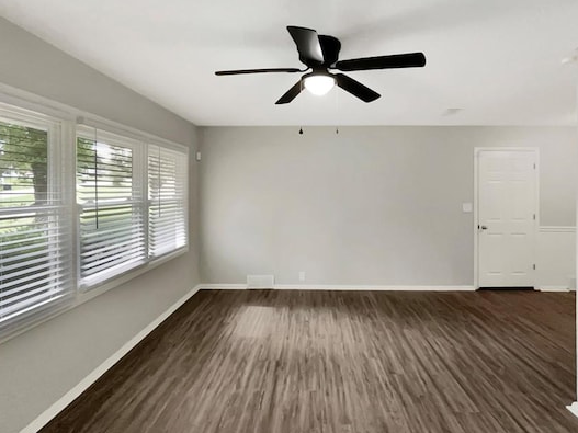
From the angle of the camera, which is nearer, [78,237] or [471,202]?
[78,237]

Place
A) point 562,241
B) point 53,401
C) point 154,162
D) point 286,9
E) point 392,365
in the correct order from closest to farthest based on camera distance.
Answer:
point 286,9
point 53,401
point 392,365
point 154,162
point 562,241

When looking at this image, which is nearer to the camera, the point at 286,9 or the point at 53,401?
the point at 286,9

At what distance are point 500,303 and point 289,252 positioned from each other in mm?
3016

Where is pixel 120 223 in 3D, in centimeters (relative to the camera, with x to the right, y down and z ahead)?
(-151, 6, 297)

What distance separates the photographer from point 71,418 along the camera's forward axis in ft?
6.93

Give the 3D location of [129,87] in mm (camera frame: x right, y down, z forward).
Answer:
(-1456, -1190, 3081)

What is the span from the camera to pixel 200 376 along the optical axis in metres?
2.56

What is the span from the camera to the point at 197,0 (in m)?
1.69

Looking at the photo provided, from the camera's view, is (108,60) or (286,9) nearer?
(286,9)

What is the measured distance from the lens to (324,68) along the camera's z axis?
2.00m

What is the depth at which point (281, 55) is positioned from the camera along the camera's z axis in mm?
2324

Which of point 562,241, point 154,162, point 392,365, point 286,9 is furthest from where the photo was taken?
point 562,241

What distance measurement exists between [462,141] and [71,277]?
16.3 feet

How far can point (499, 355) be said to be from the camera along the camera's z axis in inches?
109

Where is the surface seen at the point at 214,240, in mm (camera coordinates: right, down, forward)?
(-1129, 377, 4973)

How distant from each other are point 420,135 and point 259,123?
2.38 metres

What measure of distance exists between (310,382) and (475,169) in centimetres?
397

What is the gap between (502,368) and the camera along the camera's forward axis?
2.54 meters

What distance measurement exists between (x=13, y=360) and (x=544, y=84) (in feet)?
14.8

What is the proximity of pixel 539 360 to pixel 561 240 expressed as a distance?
9.38 feet

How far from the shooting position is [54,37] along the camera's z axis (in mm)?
2134

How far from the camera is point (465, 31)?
6.35 feet
